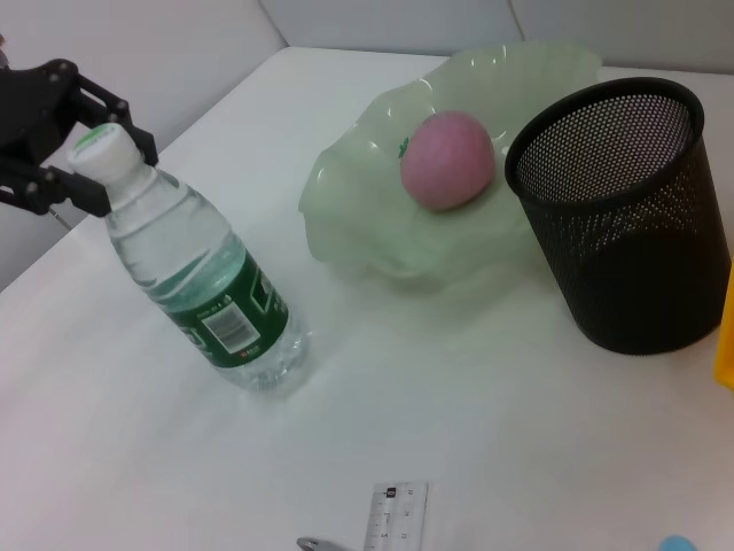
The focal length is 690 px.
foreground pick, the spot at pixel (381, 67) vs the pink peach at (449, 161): the pink peach at (449, 161)
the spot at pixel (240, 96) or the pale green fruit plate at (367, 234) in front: the pale green fruit plate at (367, 234)
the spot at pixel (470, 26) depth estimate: 23.7 inches
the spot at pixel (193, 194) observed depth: 15.9 inches
